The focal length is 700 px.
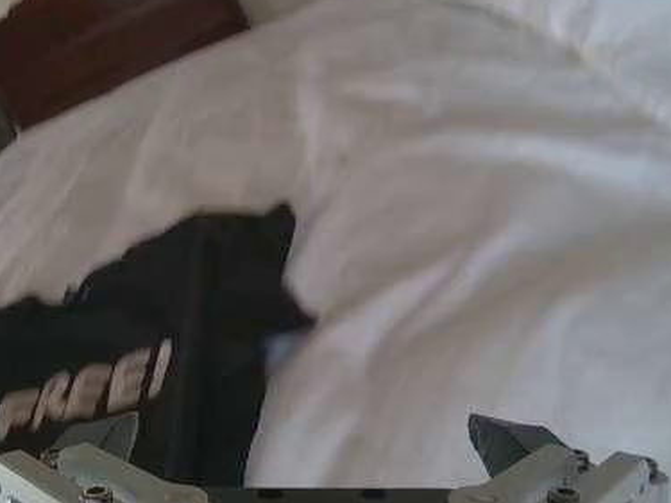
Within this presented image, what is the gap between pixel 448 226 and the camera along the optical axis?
557mm

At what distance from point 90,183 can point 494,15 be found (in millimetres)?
612

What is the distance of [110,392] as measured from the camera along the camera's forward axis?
563 mm

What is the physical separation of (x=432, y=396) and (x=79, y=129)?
1.189 meters

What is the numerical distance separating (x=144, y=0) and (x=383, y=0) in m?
1.932

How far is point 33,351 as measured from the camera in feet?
2.096

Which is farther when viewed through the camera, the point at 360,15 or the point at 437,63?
the point at 360,15

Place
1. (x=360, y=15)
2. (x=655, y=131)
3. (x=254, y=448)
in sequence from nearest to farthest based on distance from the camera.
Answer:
(x=254, y=448)
(x=655, y=131)
(x=360, y=15)

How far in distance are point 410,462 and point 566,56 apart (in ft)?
1.644

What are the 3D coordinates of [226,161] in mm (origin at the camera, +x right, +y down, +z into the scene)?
(-139, -113, 879)

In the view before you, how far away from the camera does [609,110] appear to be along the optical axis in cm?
60.4

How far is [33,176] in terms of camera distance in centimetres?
124.7

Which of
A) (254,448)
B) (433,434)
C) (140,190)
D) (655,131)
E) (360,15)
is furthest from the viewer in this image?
(360,15)

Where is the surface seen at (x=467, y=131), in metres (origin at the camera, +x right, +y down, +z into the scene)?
(0.120, -0.110, 0.660)

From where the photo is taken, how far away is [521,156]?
593mm

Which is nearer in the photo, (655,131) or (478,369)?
(478,369)

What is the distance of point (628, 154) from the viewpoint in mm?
536

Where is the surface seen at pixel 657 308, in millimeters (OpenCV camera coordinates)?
(173, 31, 393)

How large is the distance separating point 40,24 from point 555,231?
9.501 ft

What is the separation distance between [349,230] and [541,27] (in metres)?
0.350

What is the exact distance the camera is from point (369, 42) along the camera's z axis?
1015mm

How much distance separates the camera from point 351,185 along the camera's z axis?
26.52 inches

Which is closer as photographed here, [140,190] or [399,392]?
[399,392]
